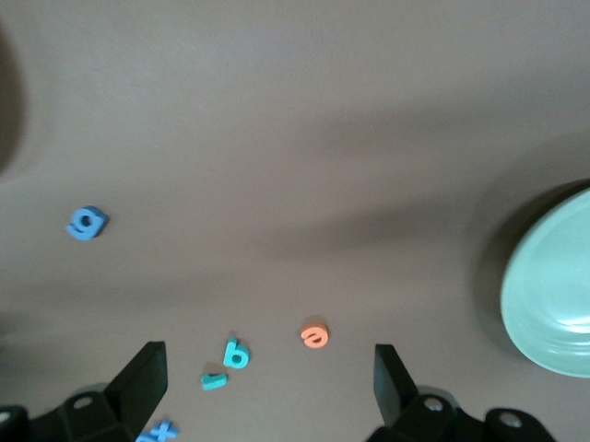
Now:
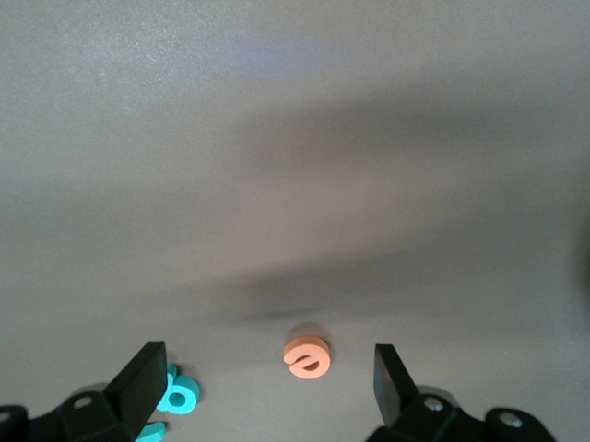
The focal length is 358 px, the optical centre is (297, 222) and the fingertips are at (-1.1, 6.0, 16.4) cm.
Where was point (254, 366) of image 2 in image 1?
[283, 339]
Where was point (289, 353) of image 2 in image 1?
[304, 332]
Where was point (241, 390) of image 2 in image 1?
[274, 355]
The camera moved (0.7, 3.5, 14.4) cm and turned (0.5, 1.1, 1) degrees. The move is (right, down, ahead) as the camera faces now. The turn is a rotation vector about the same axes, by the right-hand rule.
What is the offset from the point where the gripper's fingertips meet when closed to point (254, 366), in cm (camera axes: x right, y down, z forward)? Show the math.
Same point in image 1: (283, 339)
Lens distortion: small
Without the rotation = (283, 339) rotated by (-0.5, -1.1, -1) degrees = (278, 343)
Parallax in x = 278 - 254 = 24 px
Pixels from centre = 278 - 297 = -19 px
Depth = (focal length · move right - pixels from centre · move ahead) / parallax = (358 · 0.7 - (-19) · 14.4) / 24 = (250.6 - (-273.6)) / 24 = 524.2 / 24 = 21.8 cm
Right of the camera = (x - centre x) · depth / focal length = (254 - 297) · 21.8 / 358 = -2.6 cm
Down from the camera = (y - centre y) · depth / focal length = (366 - 222) · 21.8 / 358 = 8.8 cm
From the fingertips = (right, down, depth) - fingertips = (-2.6, 8.8, 21.8) - (-1.1, 6.0, 16.4) = (-1.5, 2.8, 5.4) cm
If I closed now, would that point be between the fingertips? no
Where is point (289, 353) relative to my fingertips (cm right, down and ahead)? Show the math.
Same point in image 1: (304, 332)
Lens distortion: small
Without the rotation = (304, 332) rotated by (-0.5, -1.1, -1) degrees = (299, 335)
Parallax in y = 335 - 353 = -18 px
Pixels from centre = 335 - 222 = 113 px
Depth = (focal length · move down - pixels from centre · move ahead) / parallax = (358 · 3.5 - 113 · 14.4) / (-18) = (1253 - 1627.2) / (-18) = -374.2 / (-18) = 20.8 cm
Right of the camera = (x - centre x) · depth / focal length = (289 - 297) · 20.8 / 358 = -0.5 cm
Down from the camera = (y - centre y) · depth / focal length = (353 - 222) · 20.8 / 358 = 7.6 cm
From the fingertips = (right, down, depth) - fingertips = (-0.5, 7.6, 20.8) - (-1.1, 6.0, 16.4) = (0.6, 1.6, 4.4) cm
If I closed now, would that point be between the fingertips? no
